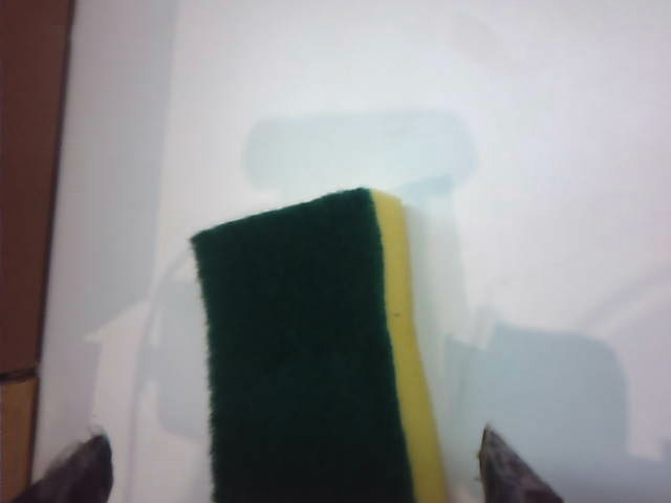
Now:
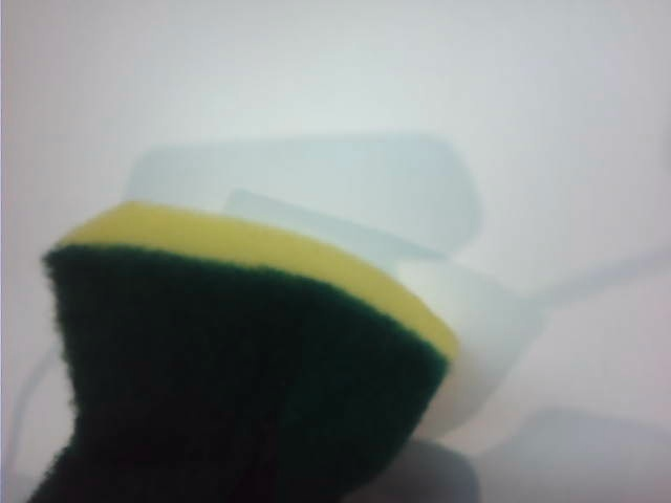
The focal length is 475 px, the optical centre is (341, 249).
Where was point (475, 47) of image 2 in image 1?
out of view
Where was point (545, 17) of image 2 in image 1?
out of view
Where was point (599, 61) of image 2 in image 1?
out of view
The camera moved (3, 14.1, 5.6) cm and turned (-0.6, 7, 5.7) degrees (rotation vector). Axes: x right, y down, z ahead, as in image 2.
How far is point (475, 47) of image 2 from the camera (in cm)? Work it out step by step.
Same point in image 1: out of view, so can't triangulate
Estimated depth ~ 9.0 cm
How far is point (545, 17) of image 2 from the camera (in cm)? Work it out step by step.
Same point in image 1: out of view, so can't triangulate
Estimated depth ~ 8.6 cm
